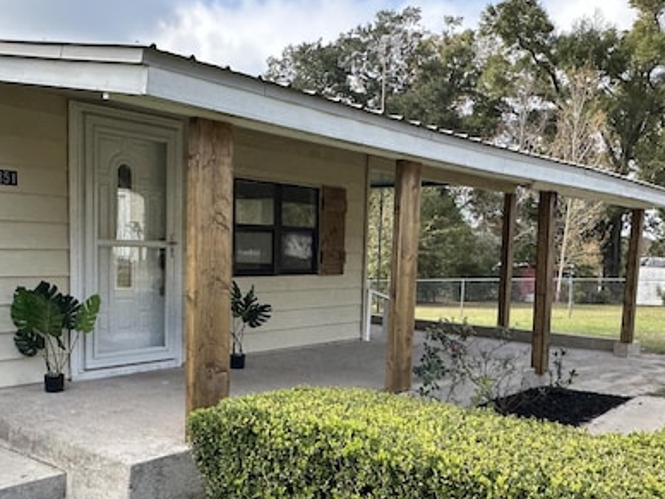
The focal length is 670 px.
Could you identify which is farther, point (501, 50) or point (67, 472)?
point (501, 50)

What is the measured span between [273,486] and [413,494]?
69cm

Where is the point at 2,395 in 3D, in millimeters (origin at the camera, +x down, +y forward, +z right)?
(971, 4330, -2199)

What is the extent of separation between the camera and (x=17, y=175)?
4.55m

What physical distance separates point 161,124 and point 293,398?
3055 mm

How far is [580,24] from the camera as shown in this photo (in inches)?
1010

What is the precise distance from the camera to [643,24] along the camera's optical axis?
996 inches

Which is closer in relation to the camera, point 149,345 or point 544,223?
point 149,345

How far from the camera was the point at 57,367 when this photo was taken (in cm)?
475

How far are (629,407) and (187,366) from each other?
4323mm

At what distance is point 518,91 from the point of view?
1026 inches

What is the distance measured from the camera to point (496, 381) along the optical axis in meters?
5.45

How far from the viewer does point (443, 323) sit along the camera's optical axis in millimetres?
6034

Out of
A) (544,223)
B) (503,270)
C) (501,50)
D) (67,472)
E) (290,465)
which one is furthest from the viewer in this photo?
(501,50)

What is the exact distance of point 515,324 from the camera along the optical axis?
14.2m

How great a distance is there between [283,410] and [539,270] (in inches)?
203

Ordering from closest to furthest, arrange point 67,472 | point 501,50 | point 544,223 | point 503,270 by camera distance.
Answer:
point 67,472
point 544,223
point 503,270
point 501,50

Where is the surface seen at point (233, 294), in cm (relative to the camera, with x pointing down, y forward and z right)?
(41, 600, -89)

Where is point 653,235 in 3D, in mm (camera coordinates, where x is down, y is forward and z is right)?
(-622, 34342, 16130)

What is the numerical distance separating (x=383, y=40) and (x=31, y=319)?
30.3 m

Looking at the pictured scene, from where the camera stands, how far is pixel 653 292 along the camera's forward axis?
25480mm

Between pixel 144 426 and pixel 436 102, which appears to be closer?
pixel 144 426

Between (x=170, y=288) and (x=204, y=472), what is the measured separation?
2.66m
